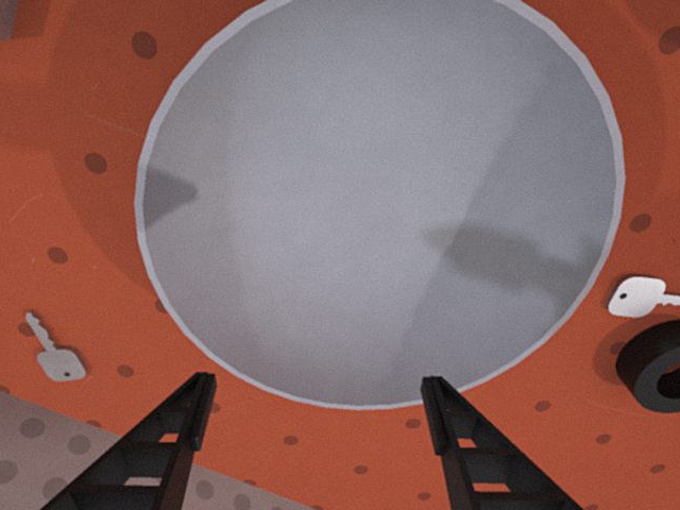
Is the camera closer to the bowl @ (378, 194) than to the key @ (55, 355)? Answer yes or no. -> Yes.
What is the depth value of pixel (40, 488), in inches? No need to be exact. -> 15 inches.
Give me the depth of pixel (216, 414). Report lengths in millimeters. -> 291 millimeters.
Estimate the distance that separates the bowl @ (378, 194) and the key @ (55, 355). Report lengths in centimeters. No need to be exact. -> 21 centimeters.
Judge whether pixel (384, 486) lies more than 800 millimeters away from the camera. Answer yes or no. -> No.
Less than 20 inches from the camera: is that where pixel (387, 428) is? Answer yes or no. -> Yes.
